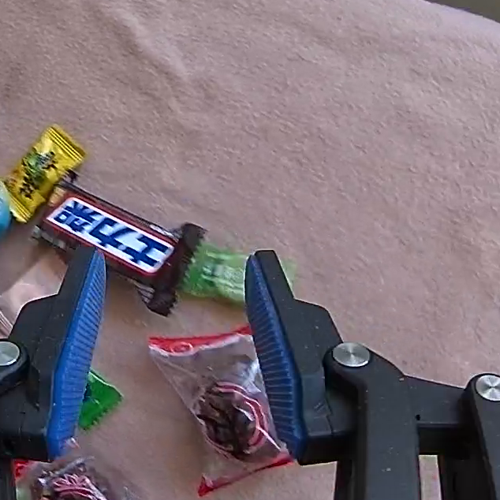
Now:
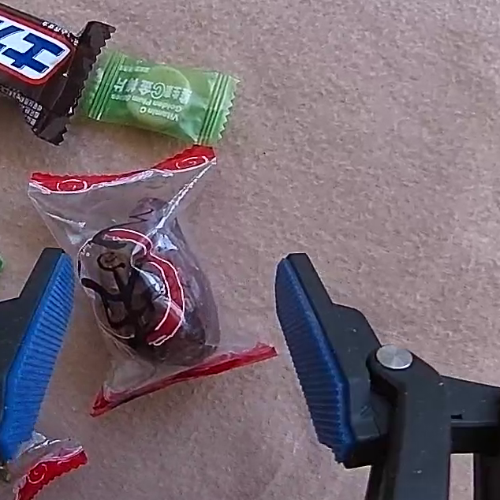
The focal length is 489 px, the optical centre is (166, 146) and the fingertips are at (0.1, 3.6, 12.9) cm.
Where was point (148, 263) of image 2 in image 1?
[244, 403]
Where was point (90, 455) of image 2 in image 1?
out of view
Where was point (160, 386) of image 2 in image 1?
[245, 475]
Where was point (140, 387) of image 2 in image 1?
[232, 477]
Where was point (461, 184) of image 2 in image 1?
[451, 326]
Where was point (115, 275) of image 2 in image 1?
[222, 412]
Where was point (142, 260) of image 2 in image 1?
[240, 403]
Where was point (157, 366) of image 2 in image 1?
[247, 464]
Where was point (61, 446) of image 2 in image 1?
out of view
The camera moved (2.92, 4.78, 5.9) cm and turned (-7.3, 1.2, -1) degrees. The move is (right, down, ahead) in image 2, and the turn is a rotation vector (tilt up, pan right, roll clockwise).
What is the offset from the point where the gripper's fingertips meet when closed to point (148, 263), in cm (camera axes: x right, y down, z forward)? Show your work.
Match in image 1: (244, 403)
Lens distortion: too large to triangulate
Depth ≈ 11.9 cm
Right of the camera = (x − centre x) × depth ÷ focal length = (148 − 166) × 11.9 ÷ 489 = -0.4 cm
Down from the camera = (y − centre y) × depth ÷ focal length = (263 − 146) × 11.9 ÷ 489 = 2.8 cm
Offset = (right, down, depth) − fingertips = (-0.4, 2.8, 11.9) − (0.1, 3.6, 12.9) = (-0.5, -0.8, -1.0) cm
If I closed now, would that point be between the fingertips? yes
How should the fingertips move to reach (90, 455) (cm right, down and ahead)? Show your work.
Match in image 1: out of view, so can't triangulate
Depth ≈ 14.0 cm
Right of the camera ≈ -2.6 cm
Down from the camera ≈ 10.5 cm
Offset = (right, down, depth) − fingertips = (-2.6, 10.5, 14.0) − (0.1, 3.6, 12.9) = (-2.7, 6.9, 1.1) cm
If I closed now, would that point be between the fingertips? no
